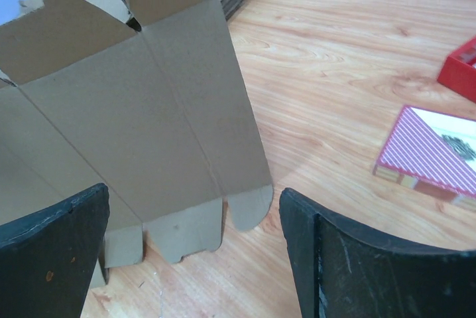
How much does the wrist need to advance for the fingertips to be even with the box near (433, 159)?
5.9 cm

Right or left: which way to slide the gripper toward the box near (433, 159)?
Right

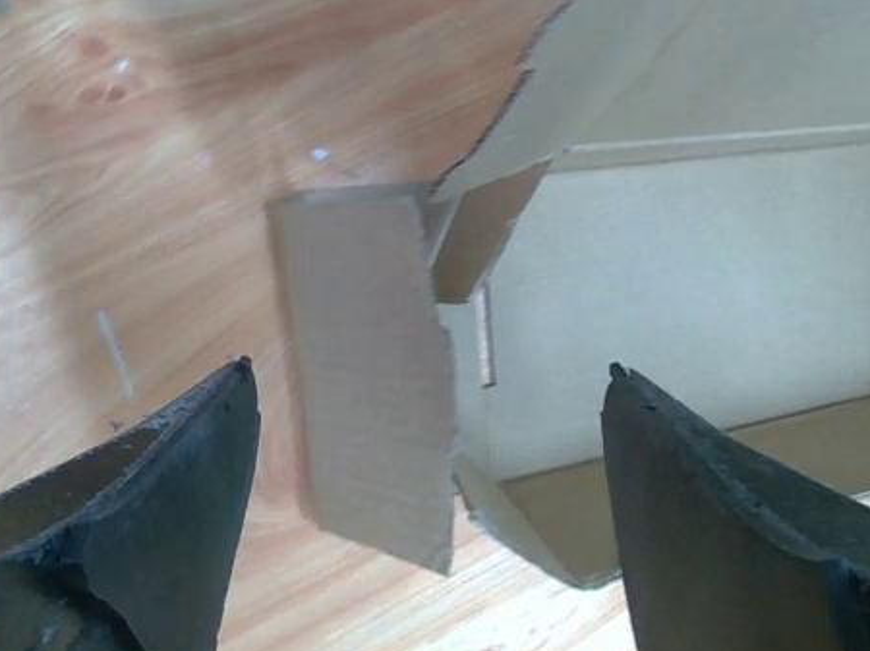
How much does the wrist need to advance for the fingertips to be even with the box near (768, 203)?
10.9 cm

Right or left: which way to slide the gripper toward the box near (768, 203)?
Right

